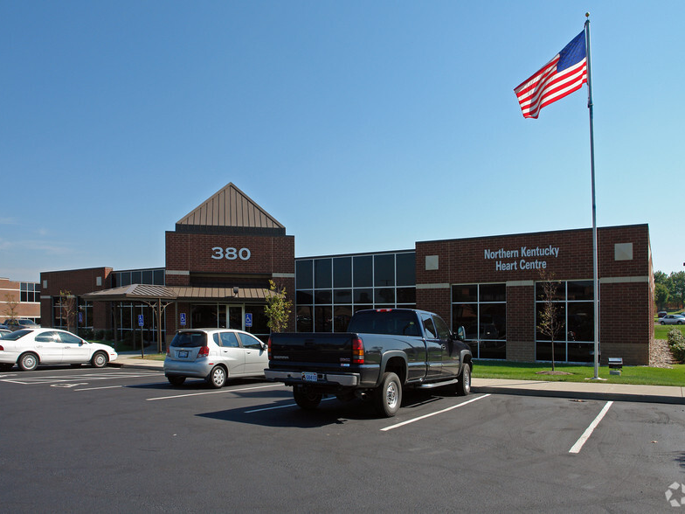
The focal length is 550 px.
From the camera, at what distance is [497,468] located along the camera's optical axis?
22.1ft

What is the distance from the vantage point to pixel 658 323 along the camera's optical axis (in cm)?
7848

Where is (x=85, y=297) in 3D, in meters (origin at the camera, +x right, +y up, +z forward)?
(-12.51, -1.98, 26.61)

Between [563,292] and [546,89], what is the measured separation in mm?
8799

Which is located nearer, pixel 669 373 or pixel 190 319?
pixel 669 373

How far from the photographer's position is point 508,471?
6.63 meters

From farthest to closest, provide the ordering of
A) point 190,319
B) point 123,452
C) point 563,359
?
point 190,319
point 563,359
point 123,452

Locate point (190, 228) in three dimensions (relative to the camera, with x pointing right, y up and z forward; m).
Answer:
(-8.16, 1.52, 29.48)

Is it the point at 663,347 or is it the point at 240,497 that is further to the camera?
the point at 663,347

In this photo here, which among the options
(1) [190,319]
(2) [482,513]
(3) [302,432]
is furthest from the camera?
(1) [190,319]

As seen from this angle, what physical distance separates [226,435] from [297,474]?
7.92ft

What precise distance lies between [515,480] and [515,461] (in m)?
0.88

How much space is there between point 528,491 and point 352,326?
21.8 ft

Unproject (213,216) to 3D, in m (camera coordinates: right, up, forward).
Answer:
(-7.11, 2.23, 30.20)

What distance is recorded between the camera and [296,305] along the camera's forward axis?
31.1 metres

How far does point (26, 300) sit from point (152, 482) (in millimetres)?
83914

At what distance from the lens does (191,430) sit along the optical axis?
879cm

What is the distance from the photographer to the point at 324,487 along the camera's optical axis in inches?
233

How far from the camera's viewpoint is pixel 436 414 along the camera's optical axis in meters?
10.5

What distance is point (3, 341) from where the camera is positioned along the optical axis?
1875cm

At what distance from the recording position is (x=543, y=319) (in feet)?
73.0

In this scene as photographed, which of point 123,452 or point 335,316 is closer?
point 123,452

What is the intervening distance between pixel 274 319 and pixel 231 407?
1547 cm
